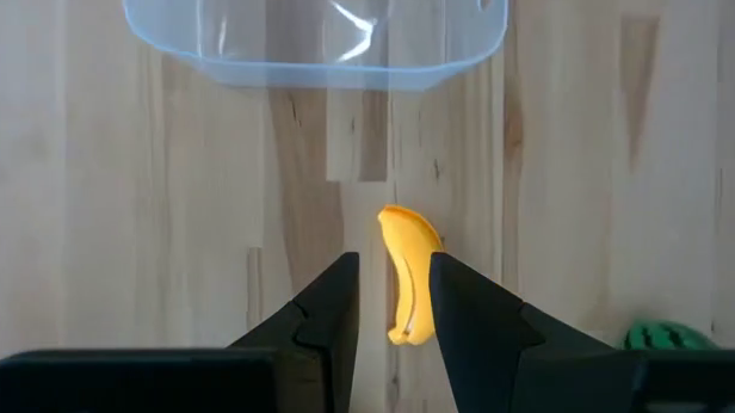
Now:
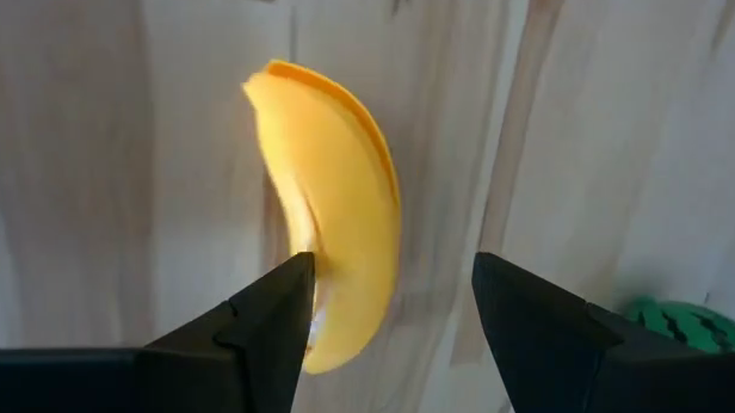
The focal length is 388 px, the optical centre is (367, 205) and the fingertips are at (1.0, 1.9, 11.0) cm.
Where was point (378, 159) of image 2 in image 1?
[435, 240]
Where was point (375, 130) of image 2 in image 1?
[431, 229]
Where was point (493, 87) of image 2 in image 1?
[492, 206]
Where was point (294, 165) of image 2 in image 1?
[398, 248]
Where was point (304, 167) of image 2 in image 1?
[404, 246]
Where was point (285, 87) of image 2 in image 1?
[392, 215]
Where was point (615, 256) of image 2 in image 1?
[605, 291]
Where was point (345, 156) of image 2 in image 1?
[420, 240]
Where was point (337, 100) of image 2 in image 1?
[412, 218]
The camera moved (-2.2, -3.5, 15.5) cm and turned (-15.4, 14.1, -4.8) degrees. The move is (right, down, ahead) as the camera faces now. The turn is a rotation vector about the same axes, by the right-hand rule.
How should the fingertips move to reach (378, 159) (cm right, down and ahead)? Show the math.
Match in image 1: (435, 240)
Lens distortion: small
With the camera's turn undone = (435, 240) rotated by (15.4, -14.1, 4.8) degrees = (340, 136)
Shift in x = 340 − 378 = -38 px
Pixels from centre = 340 − 367 = -27 px
Depth = (focal length × move right − pixels from centre × move ahead) ÷ shift = (388 × (-2.2) − (-27) × 15.5) ÷ (-38) = (-853.6 − (-418.5)) ÷ (-38) = -435.1 ÷ (-38) = 11.5 cm
Right of the camera = (x − centre x) × depth ÷ focal length = (378 − 367) × 11.5 ÷ 388 = 0.3 cm
Down from the camera = (y − centre y) × depth ÷ focal length = (159 − 205) × 11.5 ÷ 388 = -1.4 cm
From the fingertips = (right, down, depth) − fingertips = (0.3, -1.4, 11.5) − (1.0, 1.9, 11.0) = (-0.7, -3.3, 0.5) cm
Is that point where the fingertips would close? no
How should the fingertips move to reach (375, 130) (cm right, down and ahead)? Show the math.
Match in image 1: (431, 229)
Lens distortion: small, but the shift is too small to rely on once the turn is undone
Depth ≈ 11.2 cm
Right of the camera = (x − centre x) × depth ÷ focal length = (375 − 367) × 11.2 ÷ 388 = 0.2 cm
Down from the camera = (y − centre y) × depth ÷ focal length = (130 − 205) × 11.2 ÷ 388 = -2.2 cm
From the fingertips = (right, down, depth) − fingertips = (0.2, -2.2, 11.2) − (1.0, 1.9, 11.0) = (-0.8, -4.1, 0.2) cm
Is that point where the fingertips would close? no
